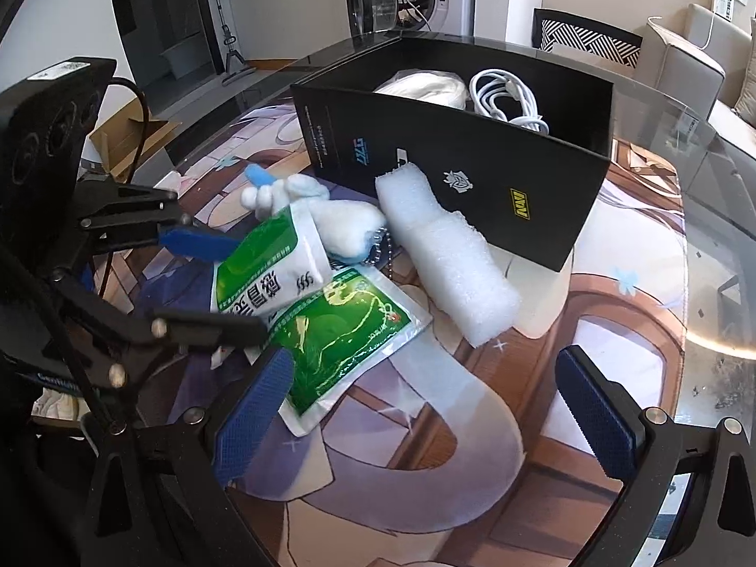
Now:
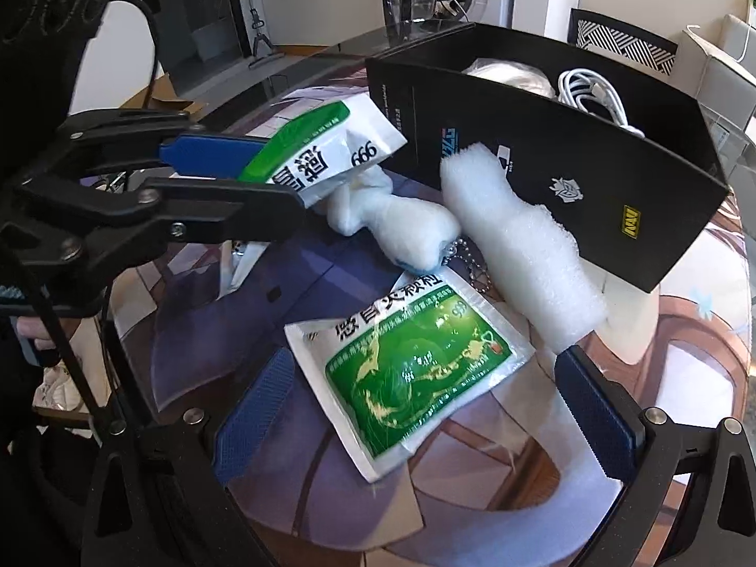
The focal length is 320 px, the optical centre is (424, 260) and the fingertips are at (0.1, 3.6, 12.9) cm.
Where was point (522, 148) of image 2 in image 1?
[422, 151]
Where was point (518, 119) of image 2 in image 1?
[419, 126]
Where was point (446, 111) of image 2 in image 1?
[357, 125]
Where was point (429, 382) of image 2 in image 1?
[336, 350]
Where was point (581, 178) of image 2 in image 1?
[470, 170]
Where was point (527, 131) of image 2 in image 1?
[427, 136]
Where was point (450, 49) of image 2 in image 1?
[376, 64]
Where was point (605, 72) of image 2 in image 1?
[519, 70]
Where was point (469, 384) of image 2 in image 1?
[370, 352]
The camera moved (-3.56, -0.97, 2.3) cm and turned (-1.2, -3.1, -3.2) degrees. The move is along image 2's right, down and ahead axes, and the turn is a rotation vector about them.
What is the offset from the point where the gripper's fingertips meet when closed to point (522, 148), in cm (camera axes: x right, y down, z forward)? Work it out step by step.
Same point in image 1: (422, 151)
Lens distortion: too large to triangulate
Depth ≈ 12.8 cm
Right of the camera ≈ 4.2 cm
Down from the camera ≈ -4.9 cm
From the fingertips = (right, down, depth) − fingertips = (4.2, -4.9, 12.8) − (0.1, 3.6, 12.9) = (4.1, -8.5, -0.1) cm
Between the fingers? no
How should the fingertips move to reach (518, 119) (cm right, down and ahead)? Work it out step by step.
Same point in image 1: (419, 126)
Lens distortion: too large to triangulate
Depth ≈ 11.9 cm
Right of the camera ≈ 3.9 cm
Down from the camera ≈ -5.8 cm
From the fingertips = (right, down, depth) − fingertips = (3.9, -5.8, 11.9) − (0.1, 3.6, 12.9) = (3.8, -9.4, -1.0) cm
Between the fingers? no
